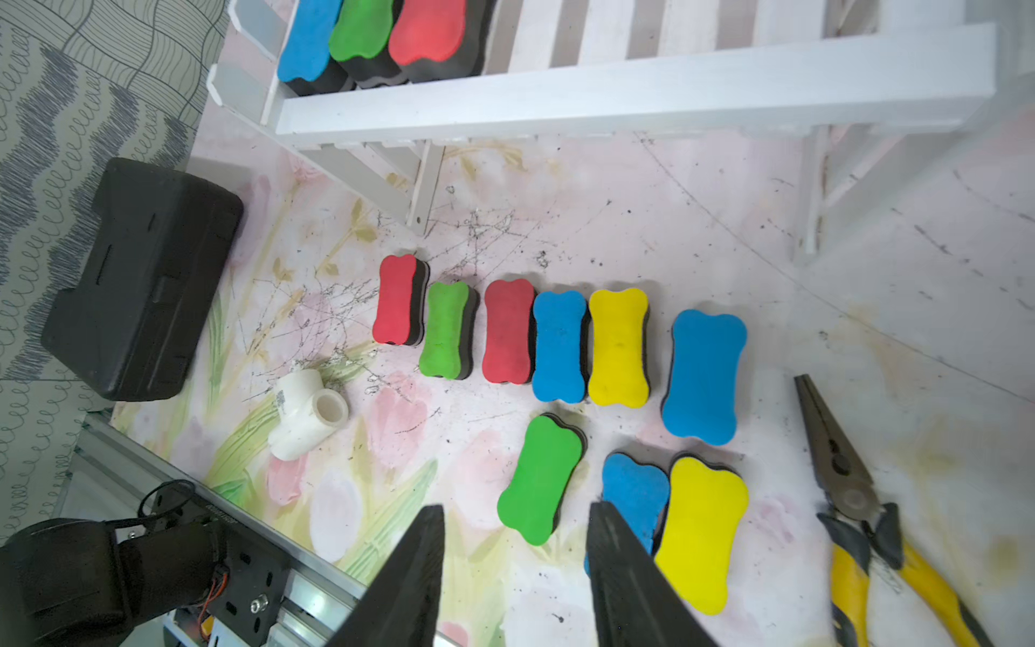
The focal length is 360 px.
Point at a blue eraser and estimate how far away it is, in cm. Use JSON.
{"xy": [709, 340], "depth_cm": 21.3}
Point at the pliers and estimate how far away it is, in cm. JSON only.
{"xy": [864, 529], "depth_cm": 18.3}
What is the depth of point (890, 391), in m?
0.195
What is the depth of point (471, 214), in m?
0.313
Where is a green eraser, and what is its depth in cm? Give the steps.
Location: (555, 443)
Opposite edges: (515, 469), (565, 489)
Size in the image = √((565 − 515)² + (489 − 469)²) = 54 px
Real size ≈ 3.4 cm
Distance from the camera = focal length × real size / size in the image = 360 × 3.4 / 54 = 22.7 cm
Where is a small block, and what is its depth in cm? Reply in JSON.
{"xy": [709, 490], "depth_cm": 20.1}
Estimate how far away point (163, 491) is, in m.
0.382
